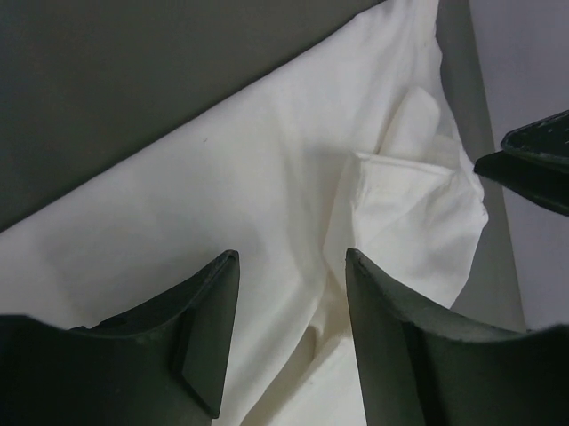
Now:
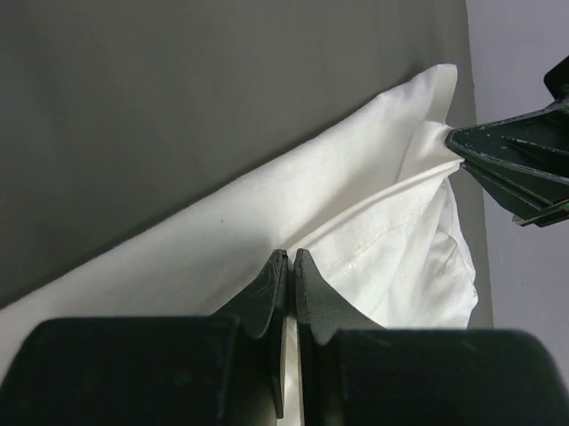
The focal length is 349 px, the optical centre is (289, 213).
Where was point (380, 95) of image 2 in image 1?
[358, 16]
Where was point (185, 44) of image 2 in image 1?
out of view
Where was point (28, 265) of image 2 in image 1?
[34, 184]
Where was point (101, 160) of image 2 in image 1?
[82, 90]
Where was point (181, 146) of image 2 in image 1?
[155, 75]
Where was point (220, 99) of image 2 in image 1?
[186, 29]
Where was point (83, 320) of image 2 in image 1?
on the gripper
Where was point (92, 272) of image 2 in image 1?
[91, 187]
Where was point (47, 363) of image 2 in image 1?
on the gripper
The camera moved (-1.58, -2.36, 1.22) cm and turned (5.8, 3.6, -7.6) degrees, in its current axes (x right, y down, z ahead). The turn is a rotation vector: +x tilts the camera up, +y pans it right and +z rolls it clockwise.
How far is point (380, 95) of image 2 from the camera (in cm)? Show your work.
In image 1: (358, 16)
Lens distortion: small
With the camera's turn undone = (358, 16) rotated by (-5.8, -3.6, 7.6) degrees = (354, 71)
Disparity in x = 354 - 380 = -26 px
Pixels from centre = 354 - 289 = 65 px
Depth = (focal length * move right - pixels from centre * move ahead) / disparity = (349 * (-1.58) - 65 * 1.22) / (-26) = (-551.42 - 79.3) / (-26) = -630.72 / (-26) = 24.3 cm
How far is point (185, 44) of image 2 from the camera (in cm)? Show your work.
In image 1: out of view, so can't triangulate
Depth: about 12.7 cm
